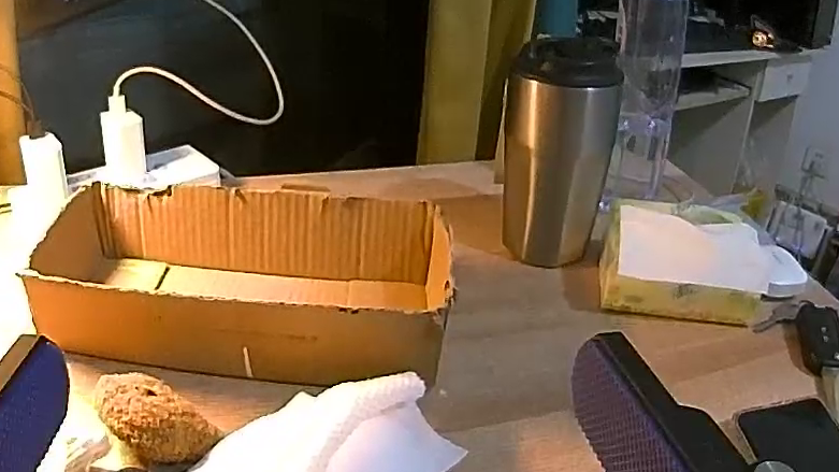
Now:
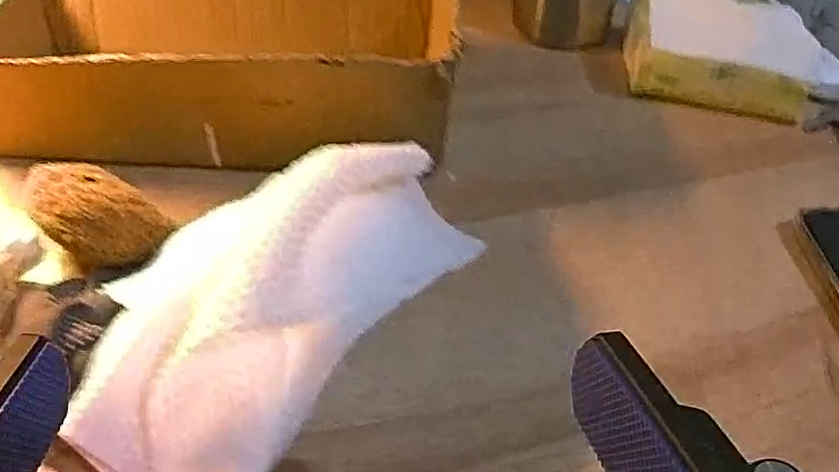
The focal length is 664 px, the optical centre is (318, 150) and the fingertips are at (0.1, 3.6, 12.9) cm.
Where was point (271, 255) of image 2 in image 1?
out of view
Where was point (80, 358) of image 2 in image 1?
out of view
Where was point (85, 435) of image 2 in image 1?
out of view
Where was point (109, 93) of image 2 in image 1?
[161, 318]
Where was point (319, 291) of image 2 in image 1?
out of view
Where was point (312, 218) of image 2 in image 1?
[334, 446]
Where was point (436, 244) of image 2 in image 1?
[428, 459]
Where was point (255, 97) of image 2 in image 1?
[285, 333]
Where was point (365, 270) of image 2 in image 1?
out of view
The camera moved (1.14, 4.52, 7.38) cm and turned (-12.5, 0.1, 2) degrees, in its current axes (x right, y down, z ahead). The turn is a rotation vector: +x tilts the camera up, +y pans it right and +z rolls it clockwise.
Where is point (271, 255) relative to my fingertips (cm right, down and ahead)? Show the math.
In image 1: out of view, so can't triangulate
Depth by eye ~ 19.7 cm
Right of the camera = (x - centre x) * depth / focal length = (271 - 318) * 19.7 / 664 = -1.4 cm
Down from the camera = (y - centre y) * depth / focal length = (255 - 150) * 19.7 / 664 = 3.1 cm
Offset = (right, down, depth) - fingertips = (-1.4, 3.1, 19.7) - (0.1, 3.6, 12.9) = (-1.5, -0.5, 6.8) cm
Between the fingers? no
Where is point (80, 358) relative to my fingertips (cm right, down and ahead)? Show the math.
In image 1: out of view, so can't triangulate
Depth by eye ~ 20.7 cm
Right of the camera ~ -8.1 cm
Down from the camera ~ 7.0 cm
Offset = (right, down, depth) - fingertips = (-8.1, 7.0, 20.7) - (0.1, 3.6, 12.9) = (-8.2, 3.4, 7.8) cm
Between the fingers? no
